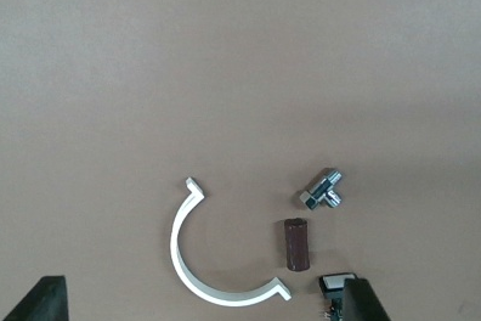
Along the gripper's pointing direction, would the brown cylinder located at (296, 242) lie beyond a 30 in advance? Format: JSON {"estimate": false}
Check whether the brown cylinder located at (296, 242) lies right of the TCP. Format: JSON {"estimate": true}
